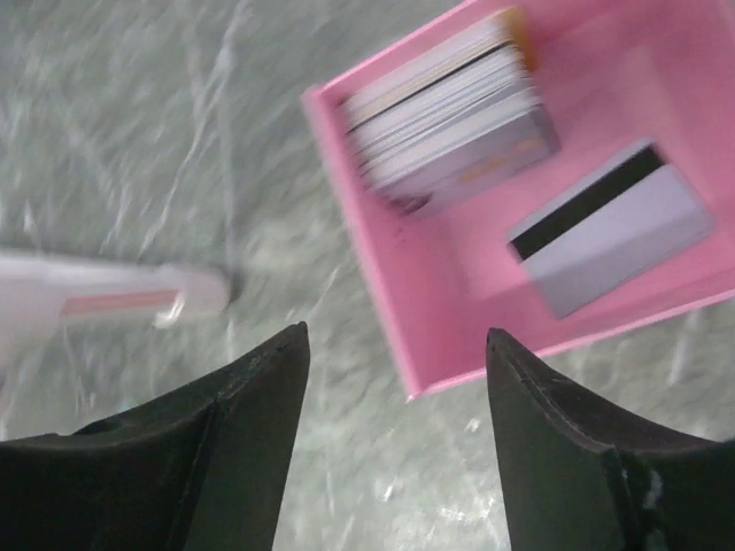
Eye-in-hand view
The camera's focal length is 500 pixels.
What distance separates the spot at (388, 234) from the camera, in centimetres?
24.2 cm.
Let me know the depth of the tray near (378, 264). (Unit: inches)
Maybe 8.7 in.
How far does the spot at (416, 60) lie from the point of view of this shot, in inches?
Its depth is about 8.9 in.
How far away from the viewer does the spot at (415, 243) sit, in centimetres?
It's about 26.5 cm away.
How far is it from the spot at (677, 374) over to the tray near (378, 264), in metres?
~0.159 m
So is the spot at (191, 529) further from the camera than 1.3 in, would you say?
yes
